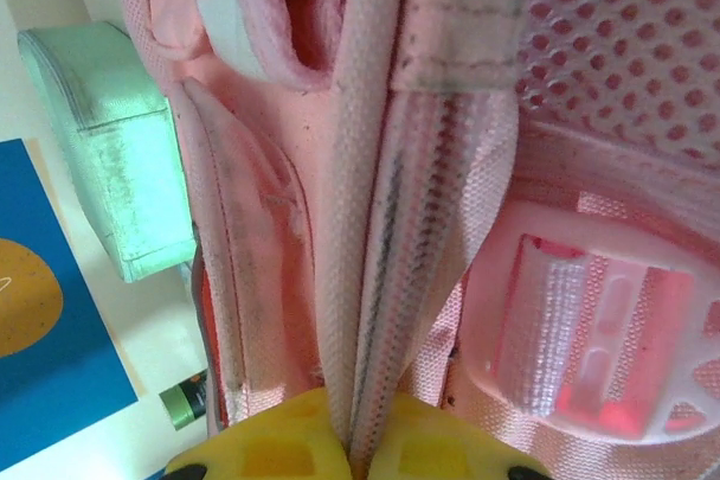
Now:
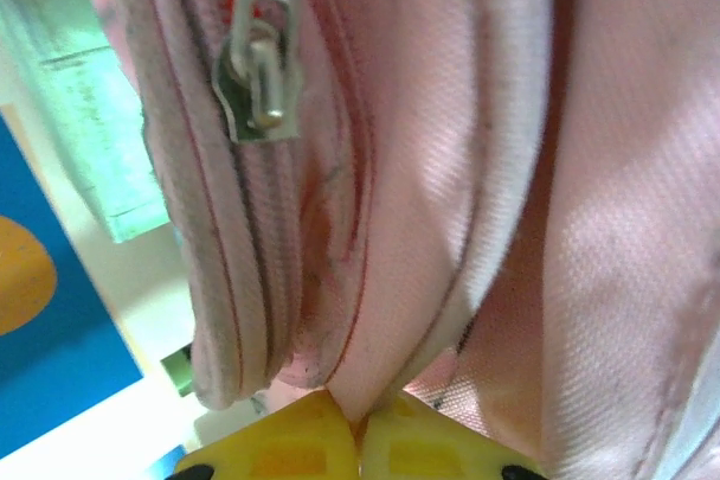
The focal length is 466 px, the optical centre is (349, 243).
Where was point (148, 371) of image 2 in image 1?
[144, 396]
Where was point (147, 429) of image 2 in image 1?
[136, 451]
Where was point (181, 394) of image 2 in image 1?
[176, 427]
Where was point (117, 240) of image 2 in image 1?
[128, 280]
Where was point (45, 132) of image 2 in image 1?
[65, 166]
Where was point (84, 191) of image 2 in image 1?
[102, 236]
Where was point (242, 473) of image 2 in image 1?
on the gripper
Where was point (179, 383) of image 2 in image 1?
[175, 417]
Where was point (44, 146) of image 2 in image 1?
[63, 180]
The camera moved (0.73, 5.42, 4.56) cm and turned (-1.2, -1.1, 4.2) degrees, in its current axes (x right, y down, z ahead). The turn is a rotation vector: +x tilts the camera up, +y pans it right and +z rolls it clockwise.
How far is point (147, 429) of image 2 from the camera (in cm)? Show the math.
Match in image 1: (136, 451)
Lens distortion: small
With the camera's turn undone = (136, 451) rotated by (1.2, 1.1, -4.2) degrees = (164, 452)
Parallax in y = 452 - 429 = 23 px
Pixels from centre = 452 - 243 = 209 px
Depth = (focal length * move down - pixels from centre * move ahead) / parallax = (466 * 5.42 - 209 * 4.56) / 23 = (2525.72 - 953.04) / 23 = 1572.68 / 23 = 68.4 cm
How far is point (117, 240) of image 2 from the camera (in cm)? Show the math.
Match in image 1: (128, 280)
Lens distortion: small
With the camera's turn undone = (128, 280) rotated by (1.2, 1.1, -4.2) degrees = (142, 286)
Parallax in y = 286 - 240 = 46 px
Pixels from centre = 286 - 243 = 43 px
Depth = (focal length * move down - pixels from centre * move ahead) / parallax = (466 * 5.42 - 43 * 4.56) / 46 = (2525.72 - 196.08) / 46 = 2329.64 / 46 = 50.6 cm
